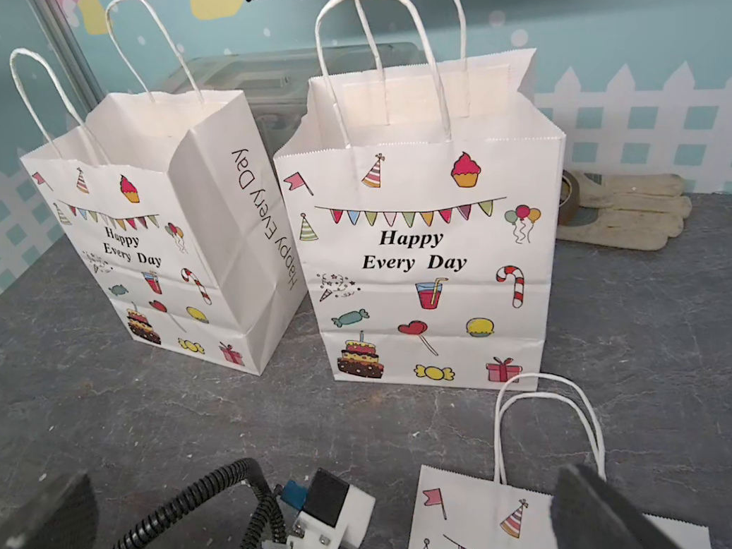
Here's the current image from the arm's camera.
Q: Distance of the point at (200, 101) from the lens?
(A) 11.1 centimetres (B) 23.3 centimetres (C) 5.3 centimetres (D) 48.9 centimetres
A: (D)
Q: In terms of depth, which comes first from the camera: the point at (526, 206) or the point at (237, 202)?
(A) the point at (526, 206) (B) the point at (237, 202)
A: (A)
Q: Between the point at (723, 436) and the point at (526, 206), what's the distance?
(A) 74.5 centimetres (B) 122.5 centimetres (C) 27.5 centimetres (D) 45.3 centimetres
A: (C)
